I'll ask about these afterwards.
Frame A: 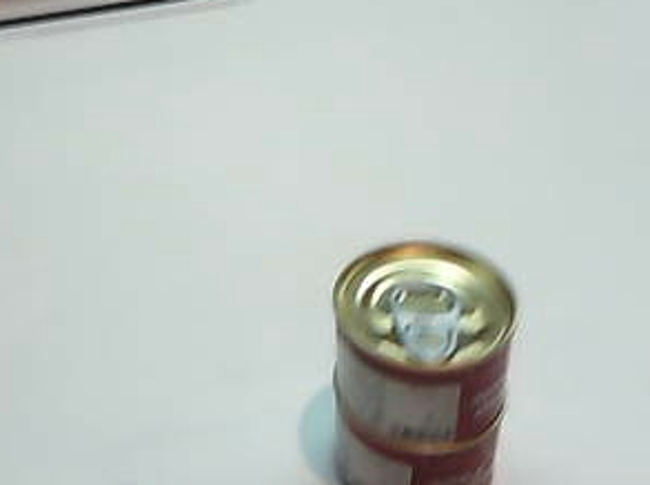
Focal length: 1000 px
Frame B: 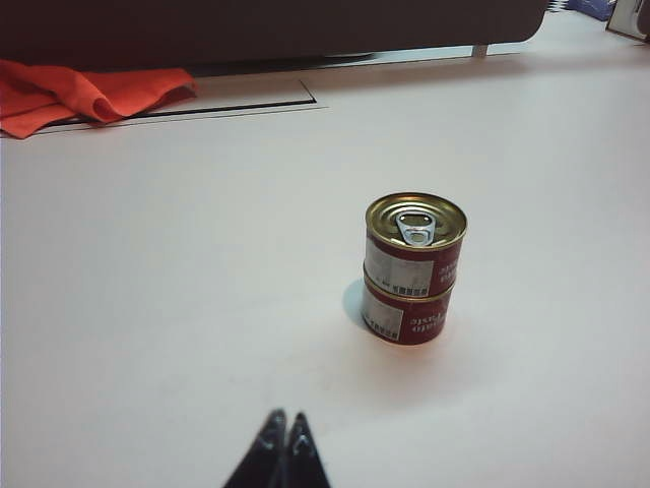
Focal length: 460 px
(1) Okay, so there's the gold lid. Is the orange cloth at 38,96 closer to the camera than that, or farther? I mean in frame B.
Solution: farther
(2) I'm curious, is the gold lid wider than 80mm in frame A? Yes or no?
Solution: no
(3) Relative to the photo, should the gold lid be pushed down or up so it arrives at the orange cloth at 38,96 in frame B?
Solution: up
